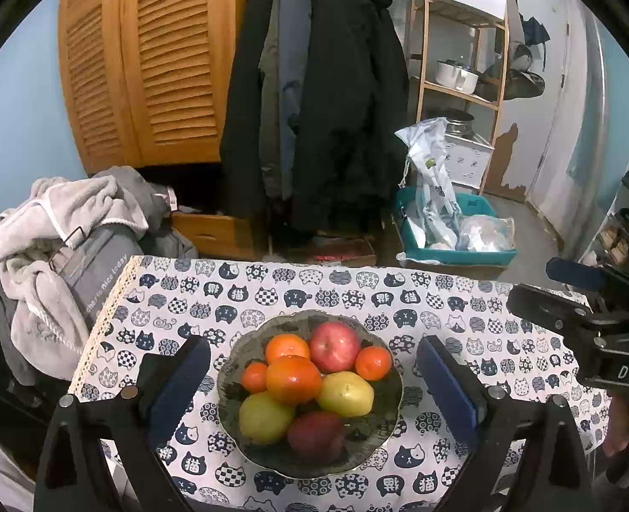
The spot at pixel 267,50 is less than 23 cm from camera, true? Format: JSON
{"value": false}
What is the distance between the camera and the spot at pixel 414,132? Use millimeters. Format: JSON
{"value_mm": 508}
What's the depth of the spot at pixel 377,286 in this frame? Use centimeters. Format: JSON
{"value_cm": 46.3}
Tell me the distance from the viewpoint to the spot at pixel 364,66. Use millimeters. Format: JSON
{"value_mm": 458}
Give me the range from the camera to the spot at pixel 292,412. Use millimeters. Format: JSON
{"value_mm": 280}
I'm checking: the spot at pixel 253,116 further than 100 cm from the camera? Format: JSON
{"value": false}
